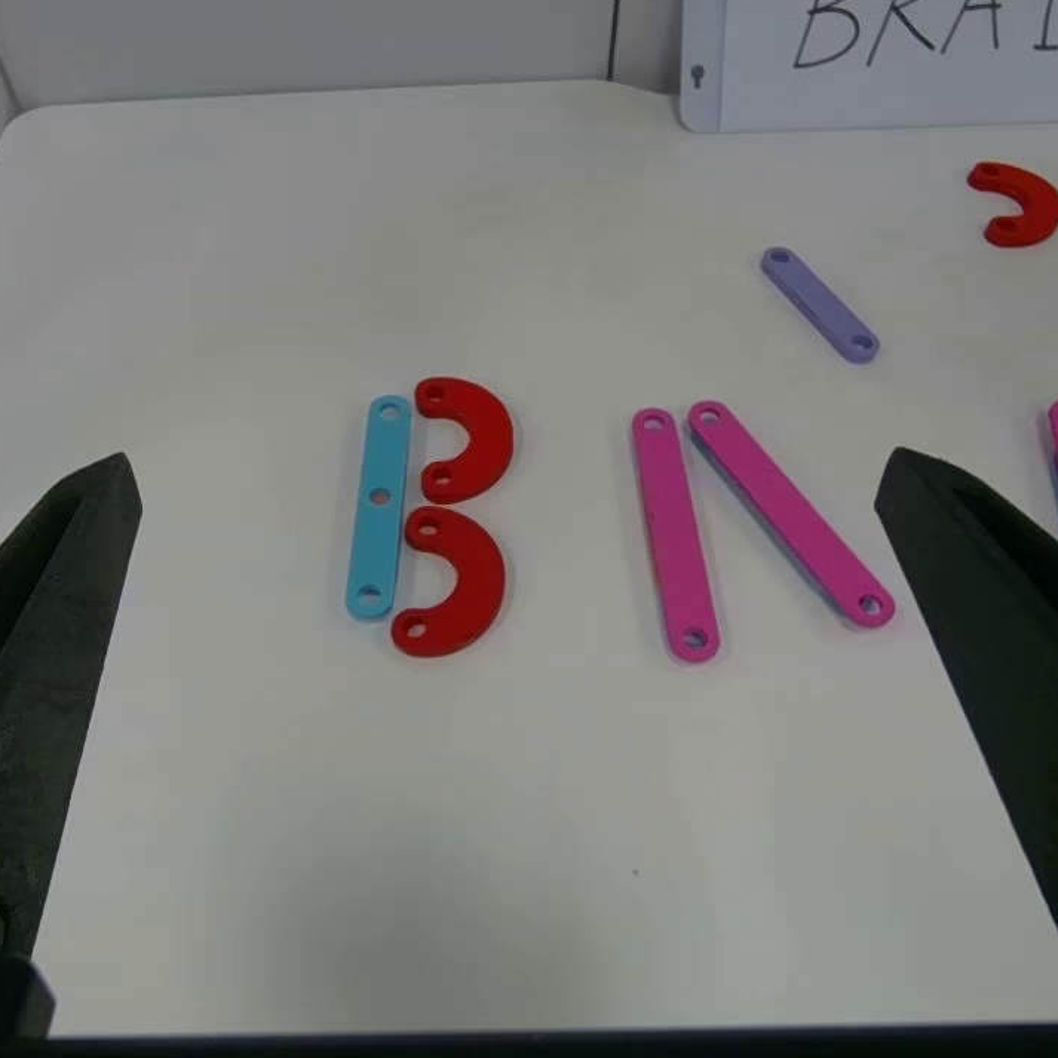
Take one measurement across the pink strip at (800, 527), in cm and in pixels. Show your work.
Physical span ≈ 12.8 cm
Opposite edges: (694, 405), (883, 624)
Apparent span = √((883 − 694)² + (624 − 405)²) = 289 px
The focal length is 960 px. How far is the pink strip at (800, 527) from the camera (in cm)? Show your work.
Distance = focal length × physical span ÷ apparent span = 960 × 12.8 ÷ 289 = 42.5 cm
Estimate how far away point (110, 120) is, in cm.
62.4
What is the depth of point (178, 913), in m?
0.330
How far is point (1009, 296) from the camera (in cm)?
47.6
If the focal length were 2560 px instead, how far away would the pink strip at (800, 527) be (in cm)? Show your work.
Distance = focal length × physical span ÷ apparent span = 2560 × 12.8 ÷ 289 = 113.4 cm
